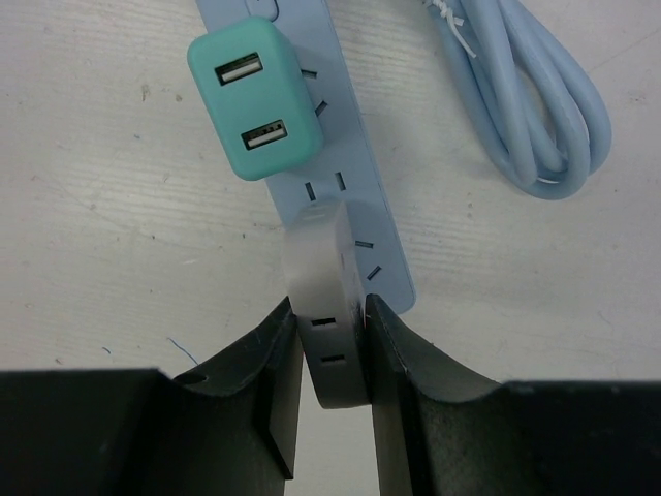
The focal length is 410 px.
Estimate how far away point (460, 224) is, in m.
0.194
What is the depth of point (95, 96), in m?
0.180
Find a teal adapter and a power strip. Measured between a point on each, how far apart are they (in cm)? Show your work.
Teal adapter: at (244, 64), depth ≈ 10.8 cm
Power strip: at (343, 175), depth ≈ 16.2 cm
Offset across the image ≈ 3.3 cm
Depth offset = 16.2 - 10.8 = 5.4 cm
Distance = sqrt(offset across the image^2 + depth offset^2) = sqrt(3.3^2 + 5.4^2) = 6.3 cm
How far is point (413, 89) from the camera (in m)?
0.174
